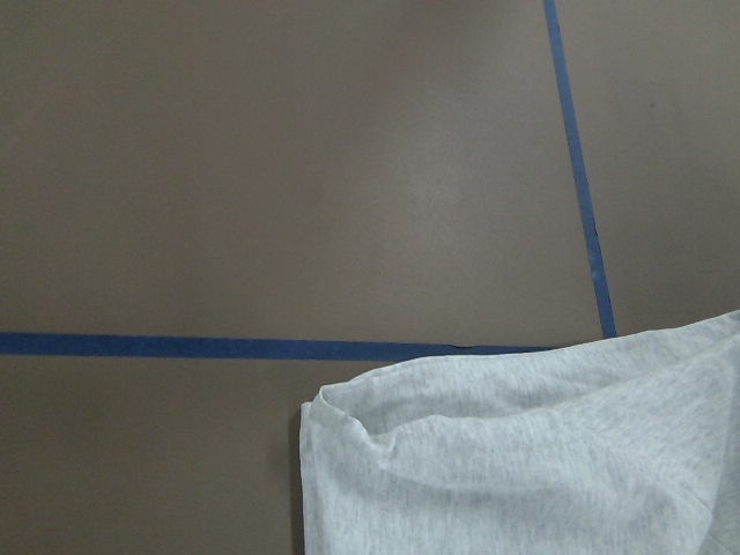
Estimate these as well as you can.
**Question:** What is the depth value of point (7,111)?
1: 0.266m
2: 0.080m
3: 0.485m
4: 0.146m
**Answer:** 1

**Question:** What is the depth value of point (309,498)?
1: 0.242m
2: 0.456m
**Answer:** 1

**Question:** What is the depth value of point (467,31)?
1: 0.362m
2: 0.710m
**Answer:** 1

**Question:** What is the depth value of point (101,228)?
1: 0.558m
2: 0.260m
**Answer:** 2

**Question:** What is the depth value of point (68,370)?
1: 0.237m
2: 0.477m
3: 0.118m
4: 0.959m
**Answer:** 1

